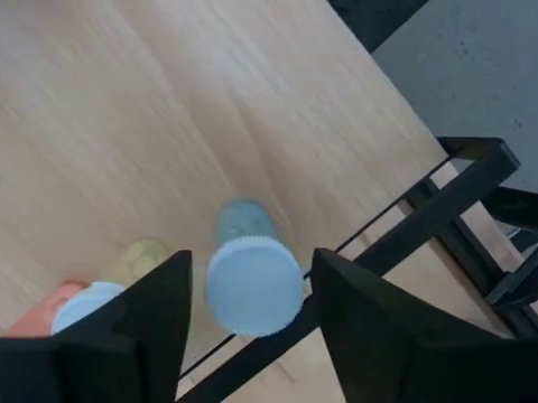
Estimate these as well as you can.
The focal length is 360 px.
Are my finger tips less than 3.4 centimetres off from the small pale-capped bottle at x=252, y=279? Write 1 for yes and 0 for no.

1

